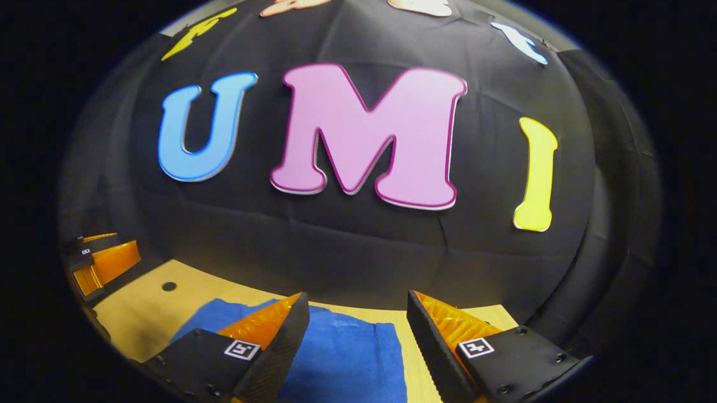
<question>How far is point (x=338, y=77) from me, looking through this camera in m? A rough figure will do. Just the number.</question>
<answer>0.33</answer>
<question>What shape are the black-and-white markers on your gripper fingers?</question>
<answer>Square</answer>
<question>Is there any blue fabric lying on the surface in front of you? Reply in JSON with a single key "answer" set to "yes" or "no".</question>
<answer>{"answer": "yes"}</answer>
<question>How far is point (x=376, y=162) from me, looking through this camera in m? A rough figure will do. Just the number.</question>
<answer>0.36</answer>
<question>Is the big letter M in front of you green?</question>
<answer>No, it's pink.</answer>
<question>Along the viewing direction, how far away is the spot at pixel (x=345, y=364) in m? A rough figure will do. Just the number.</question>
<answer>0.25</answer>
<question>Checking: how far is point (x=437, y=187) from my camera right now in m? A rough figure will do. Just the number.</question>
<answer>0.36</answer>
